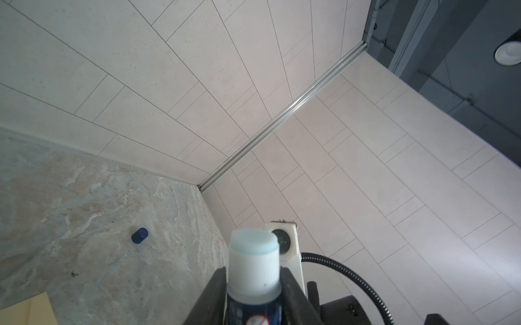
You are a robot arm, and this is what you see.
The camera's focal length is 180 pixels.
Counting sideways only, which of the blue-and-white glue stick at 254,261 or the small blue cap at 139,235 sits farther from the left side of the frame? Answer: the blue-and-white glue stick
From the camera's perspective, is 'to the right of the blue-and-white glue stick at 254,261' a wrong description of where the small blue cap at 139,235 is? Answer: yes
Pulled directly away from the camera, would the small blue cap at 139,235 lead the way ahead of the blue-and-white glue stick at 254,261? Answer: yes
